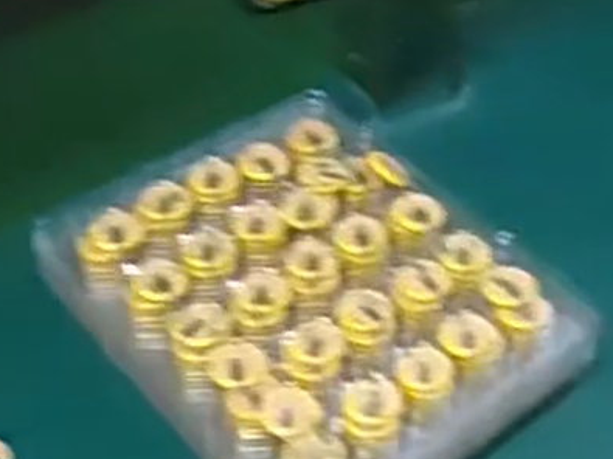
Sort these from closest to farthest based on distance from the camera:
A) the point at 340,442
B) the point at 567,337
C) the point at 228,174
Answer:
1. the point at 340,442
2. the point at 567,337
3. the point at 228,174

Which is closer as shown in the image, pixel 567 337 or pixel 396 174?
pixel 567 337

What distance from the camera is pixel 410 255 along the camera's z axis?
470 mm

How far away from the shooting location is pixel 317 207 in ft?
1.600

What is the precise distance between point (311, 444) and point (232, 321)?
6.1cm

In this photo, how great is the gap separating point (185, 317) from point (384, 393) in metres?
0.080

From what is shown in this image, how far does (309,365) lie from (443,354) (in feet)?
0.157

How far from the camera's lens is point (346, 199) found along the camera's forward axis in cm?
49.3

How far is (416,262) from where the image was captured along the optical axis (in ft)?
1.525

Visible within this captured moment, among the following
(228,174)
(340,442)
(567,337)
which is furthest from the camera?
(228,174)

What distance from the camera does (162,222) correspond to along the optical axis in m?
0.481

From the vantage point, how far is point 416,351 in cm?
43.3

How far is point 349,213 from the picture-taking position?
0.484m

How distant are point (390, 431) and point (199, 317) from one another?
0.084 m

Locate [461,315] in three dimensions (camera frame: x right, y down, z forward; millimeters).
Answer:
(57, 32, 444)

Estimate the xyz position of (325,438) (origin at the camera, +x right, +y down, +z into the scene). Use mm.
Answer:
(6, 70, 410)

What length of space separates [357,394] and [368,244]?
0.074 m

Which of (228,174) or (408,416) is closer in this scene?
(408,416)

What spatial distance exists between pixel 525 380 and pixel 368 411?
6.9cm

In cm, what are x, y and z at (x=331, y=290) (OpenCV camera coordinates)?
(0.9, 2.3, 45.8)

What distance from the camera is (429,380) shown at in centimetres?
42.4

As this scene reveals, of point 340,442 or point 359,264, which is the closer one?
point 340,442

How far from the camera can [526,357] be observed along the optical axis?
447mm
